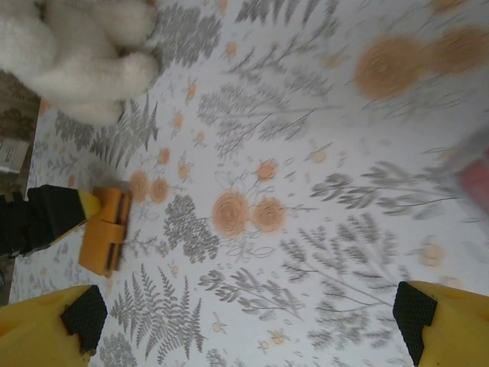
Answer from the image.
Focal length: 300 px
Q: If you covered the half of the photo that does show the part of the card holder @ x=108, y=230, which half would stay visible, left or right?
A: right
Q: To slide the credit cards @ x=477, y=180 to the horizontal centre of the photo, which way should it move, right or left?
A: left
